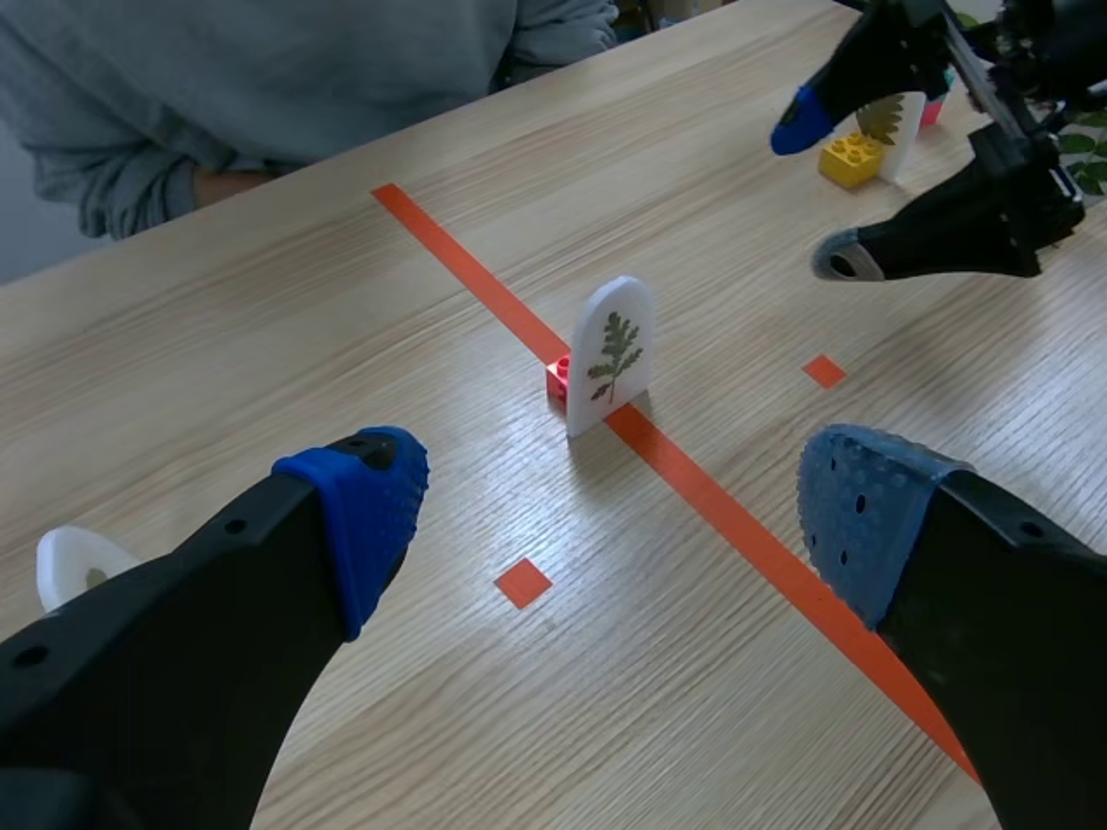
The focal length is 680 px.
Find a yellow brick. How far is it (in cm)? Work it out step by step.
Pixel: (848, 159)
Edge pixels: (842, 139), (862, 183)
Size in pixels = √((862 - 842)² + (183 - 139)²) = 48 px
Real size ≈ 3.6 cm
Distance from the camera = focal length × real size / size in pixels = 680 × 3.6 / 48 = 51.0 cm
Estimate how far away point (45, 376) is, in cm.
40.9
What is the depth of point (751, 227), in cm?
48.4
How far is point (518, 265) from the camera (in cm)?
46.2
